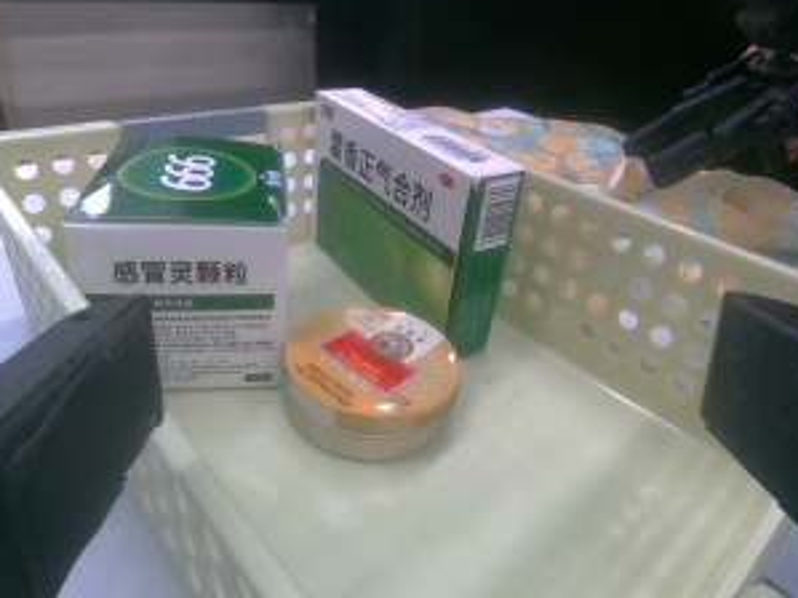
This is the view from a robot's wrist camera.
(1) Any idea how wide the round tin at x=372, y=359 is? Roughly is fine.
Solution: 0.07 m
